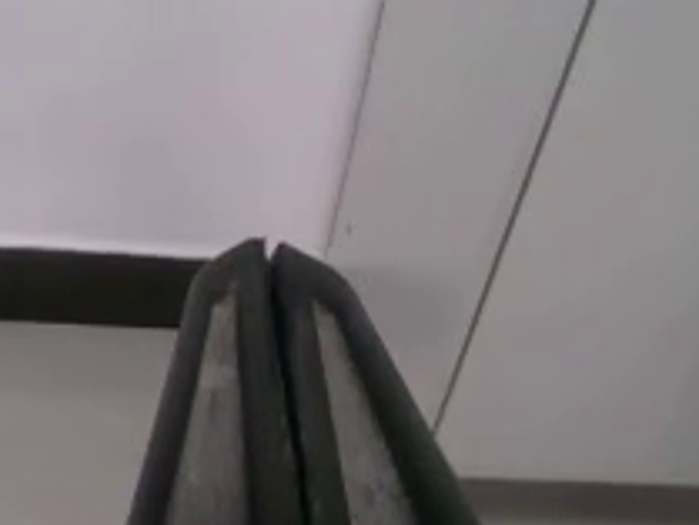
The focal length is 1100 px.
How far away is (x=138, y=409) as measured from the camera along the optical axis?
0.69 m

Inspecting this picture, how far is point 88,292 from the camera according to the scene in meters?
0.71

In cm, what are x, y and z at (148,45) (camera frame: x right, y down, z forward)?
(-11.7, -12.4, 62.0)

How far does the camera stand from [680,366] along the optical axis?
525 mm

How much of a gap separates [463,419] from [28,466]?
0.27m

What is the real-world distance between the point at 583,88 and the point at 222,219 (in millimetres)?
337

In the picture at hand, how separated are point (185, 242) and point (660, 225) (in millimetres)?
335

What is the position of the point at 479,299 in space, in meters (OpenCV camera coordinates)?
(0.052, 0.016, 0.476)

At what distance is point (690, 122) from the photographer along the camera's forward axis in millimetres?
432

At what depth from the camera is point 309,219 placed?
716 millimetres

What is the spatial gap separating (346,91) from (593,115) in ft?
0.87

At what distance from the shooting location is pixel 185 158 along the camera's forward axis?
0.67 meters

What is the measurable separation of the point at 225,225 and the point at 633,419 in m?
0.29

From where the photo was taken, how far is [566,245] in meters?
0.46

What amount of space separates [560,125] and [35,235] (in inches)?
15.08

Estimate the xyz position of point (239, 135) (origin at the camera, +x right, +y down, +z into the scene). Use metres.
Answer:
(-0.070, -0.078, 0.668)

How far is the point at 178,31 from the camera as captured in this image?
619 millimetres

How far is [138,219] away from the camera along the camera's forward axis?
689mm
